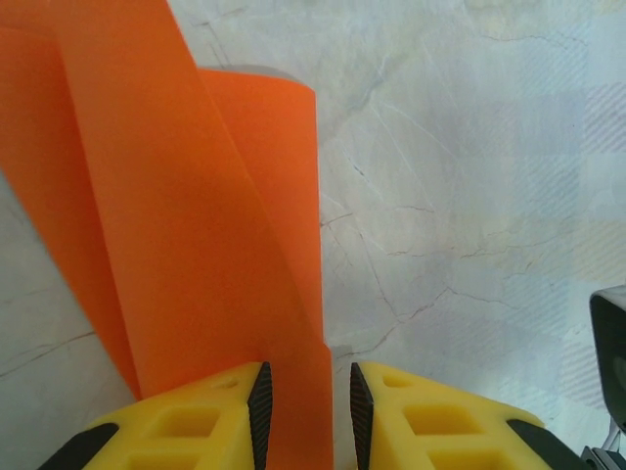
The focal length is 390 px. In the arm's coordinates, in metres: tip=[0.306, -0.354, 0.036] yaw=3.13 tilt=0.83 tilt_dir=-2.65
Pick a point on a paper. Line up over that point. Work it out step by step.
Paper: pixel (196, 245)
Where the gripper would land: (277, 366)
Error right in the image ~ -0.020 m
Error up in the image ~ 0.035 m
Image right, in the arm's axes = (cos(yaw), sin(yaw)) = (cos(3.13), sin(3.13)) = (-1.000, 0.012)
Image up, in the arm's axes = (-sin(yaw), cos(yaw)) = (-0.012, -1.000)
Move = error right * image right + error up * image up = -0.020 * (-1.000, 0.012) + 0.035 * (-0.012, -1.000) = (0.020, -0.035) m
New position = tip + move = (0.306, -0.354) + (0.020, -0.035) = (0.326, -0.389) m
Distance to move = sqrt(0.020**2 + (-0.035)**2) = 0.040 m
Lined up to begin with (within 0.02 m)? 0.040 >= 0.02, so no
